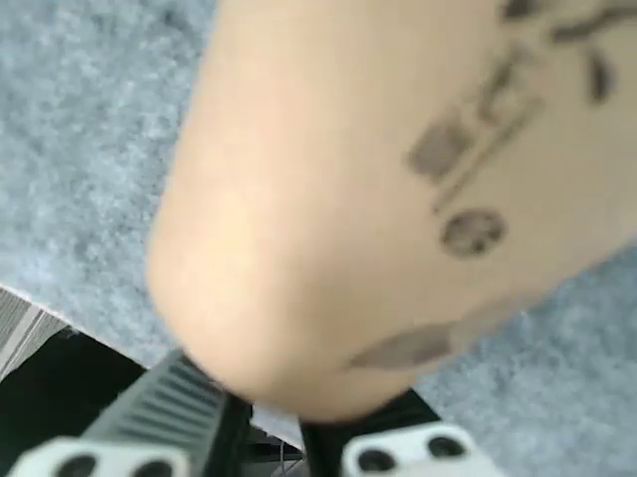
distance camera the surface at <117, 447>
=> 7.3 cm
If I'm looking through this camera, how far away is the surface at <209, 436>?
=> 7.9 cm
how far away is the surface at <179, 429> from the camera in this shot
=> 8.0 cm
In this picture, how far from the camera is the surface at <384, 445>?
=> 7.4 cm
